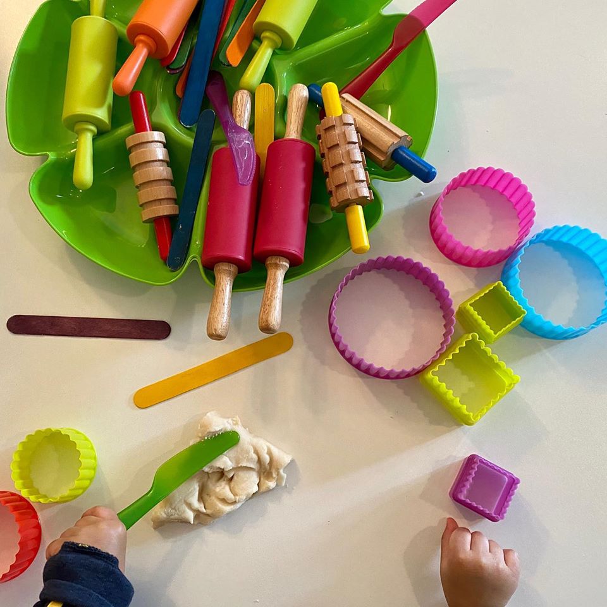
<question>Before the grasp: does the red rolling pin near [229, 225] fit within a 8 cm grip aperture? Answer yes or no.</question>
<answer>Yes</answer>
<question>How wide must the gripper open to fit around the yellow rolling pin near [345, 167] (cm)? Just the number.</question>
<answer>3.7</answer>
<question>Can you estimate how wide the dark brown craft stick near [88, 327] actually is (cm)? Just the number.</question>
<answer>1.7</answer>
<question>Need the bigger of the dark brown craft stick near [88, 327] and the red rolling pin near [229, 225].</question>
<answer>red rolling pin</answer>
<question>How much length does the yellow rolling pin near [345, 167] have (cm)? Just the number.</question>
<answer>15.2</answer>
